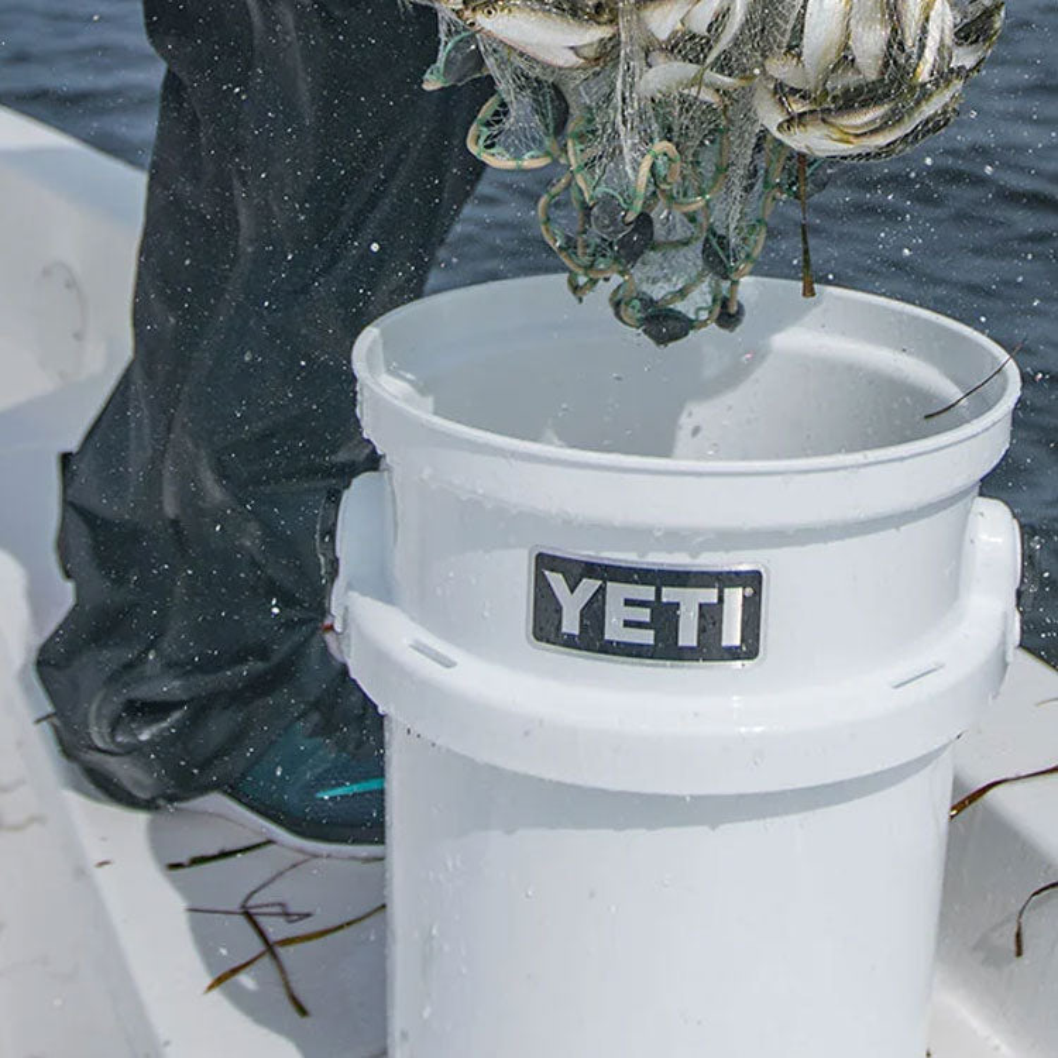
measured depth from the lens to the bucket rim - 4.0 feet
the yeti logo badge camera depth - 4.2 feet
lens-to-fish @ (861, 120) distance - 4.0 feet
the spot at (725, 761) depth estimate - 4.2 feet
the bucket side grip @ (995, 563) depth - 4.6 feet
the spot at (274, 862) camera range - 6.1 feet
